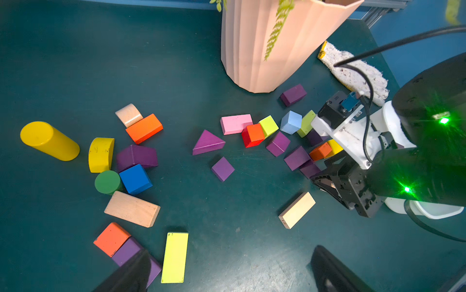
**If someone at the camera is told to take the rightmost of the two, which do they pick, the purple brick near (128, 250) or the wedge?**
the wedge

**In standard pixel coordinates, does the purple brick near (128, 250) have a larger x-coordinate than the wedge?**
no

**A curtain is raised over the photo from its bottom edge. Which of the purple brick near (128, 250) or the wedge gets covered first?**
the purple brick

